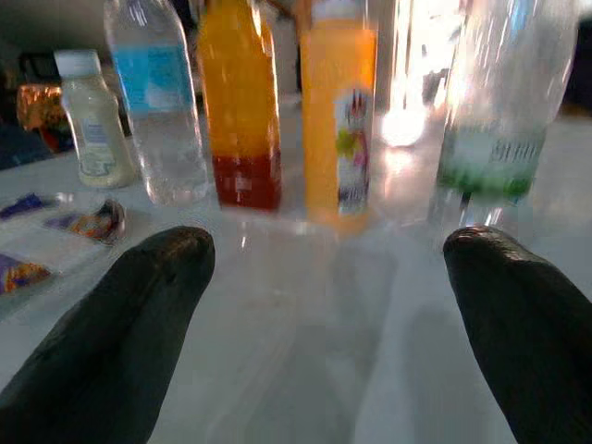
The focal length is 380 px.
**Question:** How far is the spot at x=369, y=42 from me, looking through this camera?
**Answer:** 245 mm

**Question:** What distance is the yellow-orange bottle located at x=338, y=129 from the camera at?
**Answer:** 261 mm

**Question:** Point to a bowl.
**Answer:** I can't spot any bowl.

